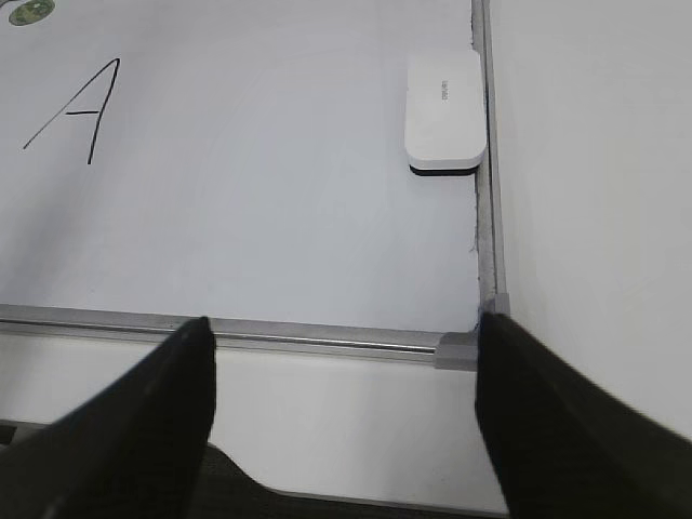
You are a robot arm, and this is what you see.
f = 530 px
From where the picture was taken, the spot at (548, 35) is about 19.6 inches away.
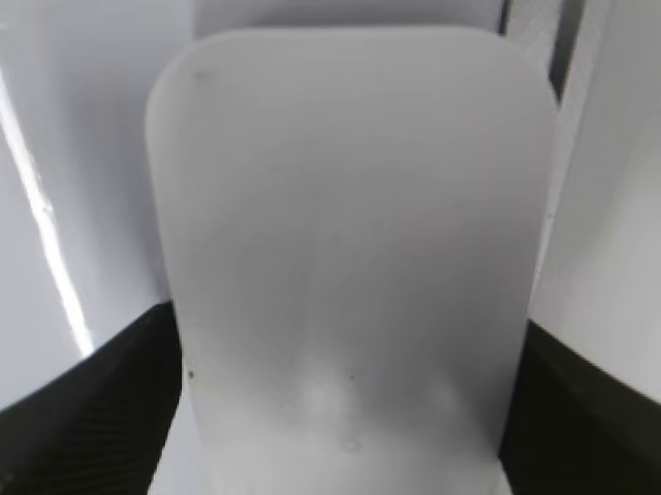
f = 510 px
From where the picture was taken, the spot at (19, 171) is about 4.5 inches away.
